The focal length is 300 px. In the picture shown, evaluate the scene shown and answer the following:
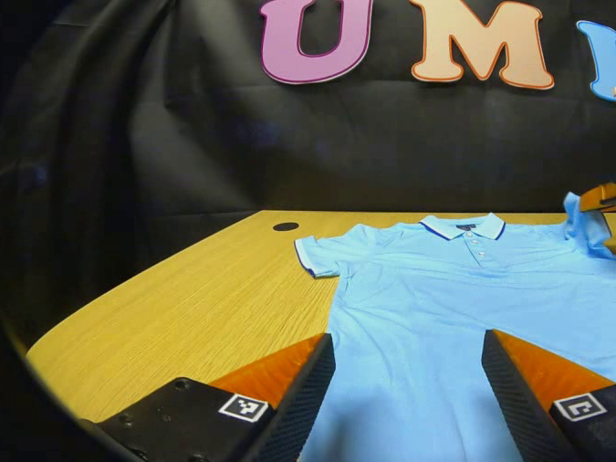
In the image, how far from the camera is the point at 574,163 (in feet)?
1.44

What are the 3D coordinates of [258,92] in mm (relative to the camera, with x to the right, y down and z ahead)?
(-146, -365, 635)

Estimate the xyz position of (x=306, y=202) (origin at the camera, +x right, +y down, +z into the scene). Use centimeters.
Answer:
(-0.6, -7.8, 71.0)

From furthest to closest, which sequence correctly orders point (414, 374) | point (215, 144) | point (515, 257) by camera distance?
point (215, 144), point (515, 257), point (414, 374)

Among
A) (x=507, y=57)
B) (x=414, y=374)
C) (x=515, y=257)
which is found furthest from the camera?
(x=507, y=57)

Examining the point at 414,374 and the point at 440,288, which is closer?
the point at 414,374

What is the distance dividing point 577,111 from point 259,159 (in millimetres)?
775

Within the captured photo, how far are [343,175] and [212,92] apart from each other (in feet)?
1.44

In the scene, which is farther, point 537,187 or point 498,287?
point 537,187

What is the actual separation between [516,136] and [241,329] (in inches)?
25.27

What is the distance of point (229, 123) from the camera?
0.69 m

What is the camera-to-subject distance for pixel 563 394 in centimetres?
5.7

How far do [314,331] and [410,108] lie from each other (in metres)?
0.53

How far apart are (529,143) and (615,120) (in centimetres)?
27.4

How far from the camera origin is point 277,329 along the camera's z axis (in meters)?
0.27

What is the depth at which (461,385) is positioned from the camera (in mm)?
157

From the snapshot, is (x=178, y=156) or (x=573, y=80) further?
(x=178, y=156)

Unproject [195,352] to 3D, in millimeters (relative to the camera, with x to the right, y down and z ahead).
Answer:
(-115, 124, 238)

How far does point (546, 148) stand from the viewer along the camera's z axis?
456 millimetres

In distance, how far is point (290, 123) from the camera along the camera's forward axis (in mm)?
642

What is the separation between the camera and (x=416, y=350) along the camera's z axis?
207 millimetres

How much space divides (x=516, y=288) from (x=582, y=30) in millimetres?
740

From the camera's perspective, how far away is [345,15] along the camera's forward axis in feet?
1.63
